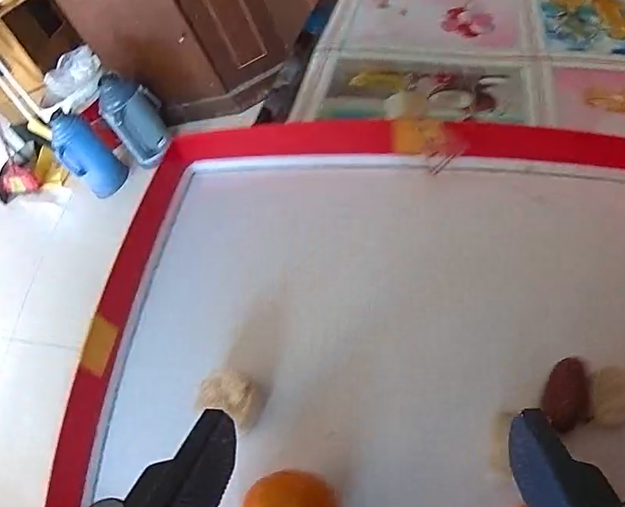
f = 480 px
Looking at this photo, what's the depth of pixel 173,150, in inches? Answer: 10.3 in
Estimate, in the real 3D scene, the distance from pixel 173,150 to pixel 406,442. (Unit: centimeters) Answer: 19.8 cm
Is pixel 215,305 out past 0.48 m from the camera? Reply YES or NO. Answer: NO
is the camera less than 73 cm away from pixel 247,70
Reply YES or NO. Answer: NO
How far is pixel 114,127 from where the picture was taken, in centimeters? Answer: 145.3 cm
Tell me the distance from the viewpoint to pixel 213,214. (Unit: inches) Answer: 10.1 in
